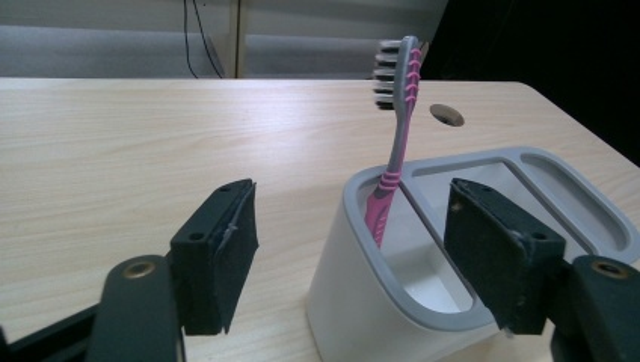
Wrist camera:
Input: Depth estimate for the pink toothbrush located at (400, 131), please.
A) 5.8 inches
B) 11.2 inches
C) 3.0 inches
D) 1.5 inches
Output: A)
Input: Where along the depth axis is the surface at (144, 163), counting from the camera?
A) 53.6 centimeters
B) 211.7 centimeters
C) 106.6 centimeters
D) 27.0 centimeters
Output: D)
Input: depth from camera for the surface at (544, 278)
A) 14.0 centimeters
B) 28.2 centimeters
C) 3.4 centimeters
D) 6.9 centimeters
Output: D)
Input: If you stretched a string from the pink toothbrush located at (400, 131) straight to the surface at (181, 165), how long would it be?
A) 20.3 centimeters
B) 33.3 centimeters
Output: A)
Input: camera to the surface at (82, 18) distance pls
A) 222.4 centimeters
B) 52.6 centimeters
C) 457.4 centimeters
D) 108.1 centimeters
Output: D)
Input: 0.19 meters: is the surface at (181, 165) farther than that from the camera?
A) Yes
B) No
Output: A)
